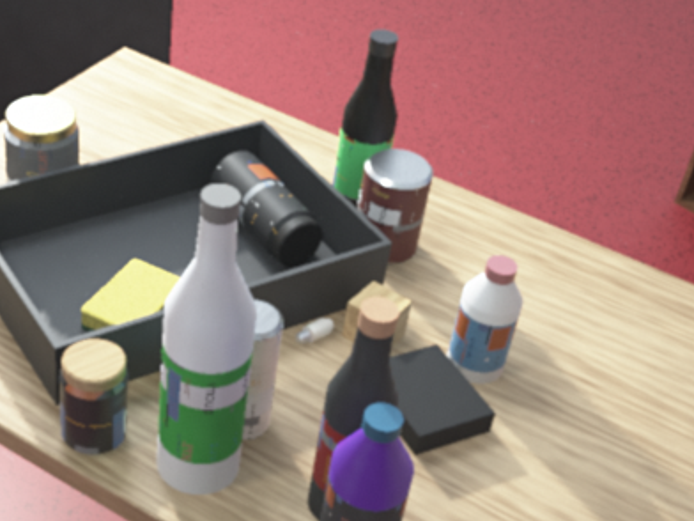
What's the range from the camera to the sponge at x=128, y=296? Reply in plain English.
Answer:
The range from the camera to the sponge at x=128, y=296 is 4.1 feet.
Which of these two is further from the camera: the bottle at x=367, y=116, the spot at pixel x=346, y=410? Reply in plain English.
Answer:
Of the bottle at x=367, y=116 and the spot at pixel x=346, y=410, the one farther from the camera is the bottle at x=367, y=116.
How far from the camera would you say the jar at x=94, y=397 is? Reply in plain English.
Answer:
The jar at x=94, y=397 sits 3.5 feet from the camera.
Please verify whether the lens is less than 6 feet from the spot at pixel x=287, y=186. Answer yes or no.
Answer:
yes
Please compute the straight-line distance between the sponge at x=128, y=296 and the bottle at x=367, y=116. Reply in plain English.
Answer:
The bottle at x=367, y=116 lies at a distance from the sponge at x=128, y=296 of about 1.1 feet.
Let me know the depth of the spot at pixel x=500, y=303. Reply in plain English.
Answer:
The spot at pixel x=500, y=303 sits 3.9 feet from the camera.
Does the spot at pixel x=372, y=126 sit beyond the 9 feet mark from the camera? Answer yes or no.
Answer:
no
